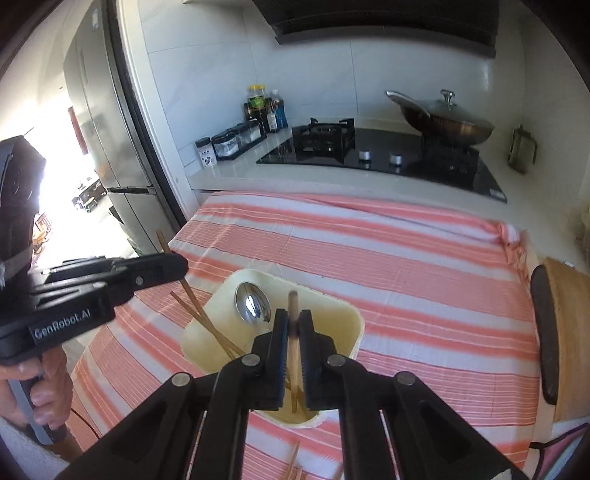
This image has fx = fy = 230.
**How much distance lies between the surface at <407, 92> and the surface at <223, 147>, point to point?**
77.0 centimeters

**Camera-to-surface at <205, 240> range?**
Maybe 52.2 centimeters.

**Which sits closer to the camera, the surface at <249, 364> or the surface at <367, 218>, in this frame?**
The surface at <249, 364> is the nearer one.

**Which one is closer to the lens, the surface at <223, 147> or the surface at <356, 232>, in this image?**
That would be the surface at <356, 232>.

**Compare the depth of the surface at <407, 92> and the surface at <401, 433>. Which is farther?**
The surface at <407, 92>, by depth.

**What's the distance between the surface at <249, 364> and the surface at <205, 240>?**
~49.0 centimeters

